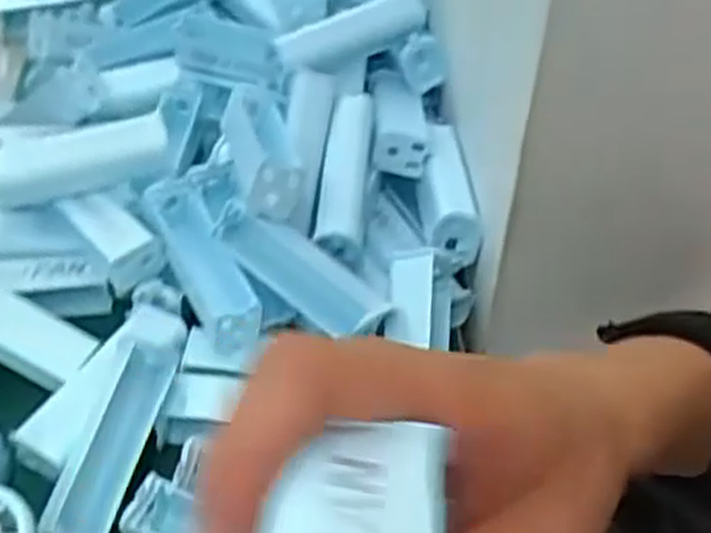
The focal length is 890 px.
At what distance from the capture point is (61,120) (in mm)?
573

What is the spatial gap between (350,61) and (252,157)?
136 millimetres

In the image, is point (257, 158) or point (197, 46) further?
point (197, 46)

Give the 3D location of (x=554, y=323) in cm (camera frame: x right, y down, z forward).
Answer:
(11.1, 3.2, 49.9)

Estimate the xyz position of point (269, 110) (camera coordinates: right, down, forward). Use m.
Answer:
(-0.051, -0.093, 0.534)

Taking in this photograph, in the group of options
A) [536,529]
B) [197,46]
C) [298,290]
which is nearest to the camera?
[536,529]

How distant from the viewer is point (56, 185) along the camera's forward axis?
0.514 meters

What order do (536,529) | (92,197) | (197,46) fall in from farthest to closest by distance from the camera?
(197,46) → (92,197) → (536,529)

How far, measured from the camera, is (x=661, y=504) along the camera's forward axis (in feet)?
0.944

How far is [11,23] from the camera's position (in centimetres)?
73.4

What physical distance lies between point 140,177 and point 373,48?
0.573 feet

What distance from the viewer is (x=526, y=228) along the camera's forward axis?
47.6 centimetres

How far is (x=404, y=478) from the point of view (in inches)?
6.26

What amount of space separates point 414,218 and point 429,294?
7.0 cm

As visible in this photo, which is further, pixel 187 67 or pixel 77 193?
pixel 187 67

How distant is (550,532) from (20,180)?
0.407 m

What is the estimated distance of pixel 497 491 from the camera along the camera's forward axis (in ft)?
0.624

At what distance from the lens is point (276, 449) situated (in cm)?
15.8

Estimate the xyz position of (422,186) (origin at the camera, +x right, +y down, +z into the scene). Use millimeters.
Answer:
(42, -49, 551)

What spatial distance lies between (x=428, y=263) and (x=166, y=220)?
15.0 cm

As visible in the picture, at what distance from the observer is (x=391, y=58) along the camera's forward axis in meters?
0.604

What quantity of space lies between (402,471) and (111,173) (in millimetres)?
397

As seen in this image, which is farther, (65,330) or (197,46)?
(197,46)
